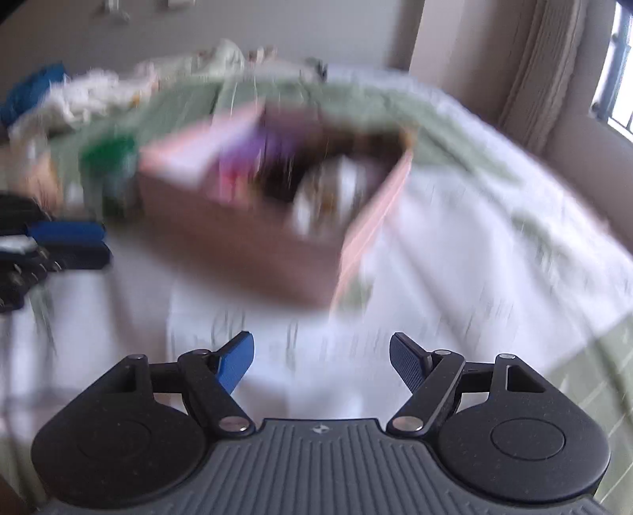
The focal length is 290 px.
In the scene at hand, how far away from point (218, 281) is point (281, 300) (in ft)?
0.180

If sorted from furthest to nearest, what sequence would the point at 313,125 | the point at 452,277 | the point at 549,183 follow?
the point at 549,183 → the point at 313,125 → the point at 452,277

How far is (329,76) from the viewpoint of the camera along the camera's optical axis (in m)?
0.745

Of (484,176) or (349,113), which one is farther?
(349,113)

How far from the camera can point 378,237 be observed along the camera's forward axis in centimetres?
28.7

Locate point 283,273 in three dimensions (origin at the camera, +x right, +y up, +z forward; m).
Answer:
(-0.027, -0.003, 0.210)

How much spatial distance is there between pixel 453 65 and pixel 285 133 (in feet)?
4.645

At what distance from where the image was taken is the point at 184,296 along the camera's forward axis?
0.683 ft

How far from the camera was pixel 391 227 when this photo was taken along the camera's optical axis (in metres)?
0.298

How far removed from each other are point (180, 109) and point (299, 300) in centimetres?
49.6

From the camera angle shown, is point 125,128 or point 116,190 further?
point 125,128

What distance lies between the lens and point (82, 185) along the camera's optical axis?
0.688 feet

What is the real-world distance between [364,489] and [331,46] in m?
1.554

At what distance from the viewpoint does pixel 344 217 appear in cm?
24.9

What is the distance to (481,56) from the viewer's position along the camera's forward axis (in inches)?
43.09

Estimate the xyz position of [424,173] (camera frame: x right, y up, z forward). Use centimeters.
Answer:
(15.0, 14.0, 39.1)

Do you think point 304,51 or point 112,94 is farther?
point 304,51

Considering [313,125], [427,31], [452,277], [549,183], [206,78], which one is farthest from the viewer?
[427,31]

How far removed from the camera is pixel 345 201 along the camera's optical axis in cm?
25.3

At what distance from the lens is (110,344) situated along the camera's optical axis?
0.173 meters

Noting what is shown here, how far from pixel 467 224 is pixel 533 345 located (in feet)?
0.532

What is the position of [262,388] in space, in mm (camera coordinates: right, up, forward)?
(-37, -74, 170)

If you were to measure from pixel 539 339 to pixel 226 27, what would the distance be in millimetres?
1545
